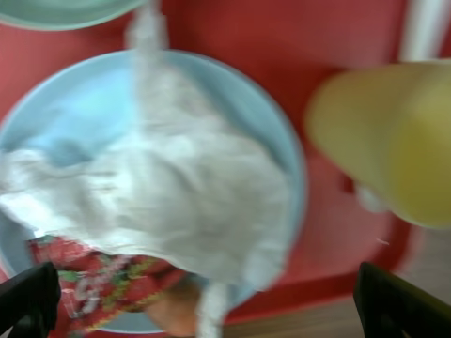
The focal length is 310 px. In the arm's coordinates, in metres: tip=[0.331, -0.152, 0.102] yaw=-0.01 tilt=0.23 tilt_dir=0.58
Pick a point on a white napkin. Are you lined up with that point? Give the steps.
White napkin: at (178, 197)
Going straight down, the gripper lands at: (180, 186)
Gap right in the image: about -0.002 m
Gap up in the image: about -0.006 m
Image right, in the arm's axes = (cos(yaw), sin(yaw)) = (cos(-0.01), sin(-0.01)) = (1.000, -0.010)
Image up, in the arm's axes = (-sin(yaw), cos(yaw)) = (0.010, 1.000)
Move = gap right * image right + gap up * image up = -0.002 * (1.000, -0.010) + (-0.006) * (0.010, 1.000) = (-0.002, -0.006) m
Target = tip + move = (0.331, -0.152) + (-0.002, -0.006) = (0.329, -0.158) m
Length of the move = sqrt((-0.002)^2 + (-0.006)^2) = 0.006 m
Lined up (within 0.02 m)? 0.006 < 0.02, so yes
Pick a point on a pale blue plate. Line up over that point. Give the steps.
Pale blue plate: at (71, 116)
Going straight down, the gripper lands at: (180, 186)
Gap right in the image: about -0.055 m
Gap up in the image: about 0.036 m
Image right, in the arm's axes = (cos(yaw), sin(yaw)) = (cos(-0.01), sin(-0.01)) = (1.000, -0.010)
Image up, in the arm's axes = (-sin(yaw), cos(yaw)) = (0.010, 1.000)
Move = gap right * image right + gap up * image up = -0.055 * (1.000, -0.010) + 0.036 * (0.010, 1.000) = (-0.055, 0.037) m
Target = tip + move = (0.331, -0.152) + (-0.055, 0.037) = (0.276, -0.115) m
Length of the move = sqrt((-0.055)^2 + 0.037^2) = 0.066 m
Lined up already (within 0.02 m)? 0.066 >= 0.02, so no
